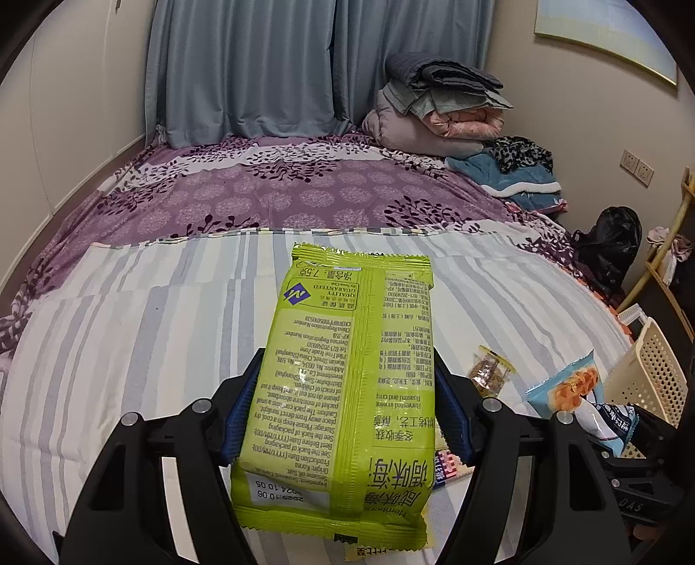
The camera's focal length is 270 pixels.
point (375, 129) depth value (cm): 117
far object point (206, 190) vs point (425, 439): point (206, 190)
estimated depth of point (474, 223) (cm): 74
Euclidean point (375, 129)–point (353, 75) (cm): 31
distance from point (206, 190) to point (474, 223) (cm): 81
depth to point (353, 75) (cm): 101
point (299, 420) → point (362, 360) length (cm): 3
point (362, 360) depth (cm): 10
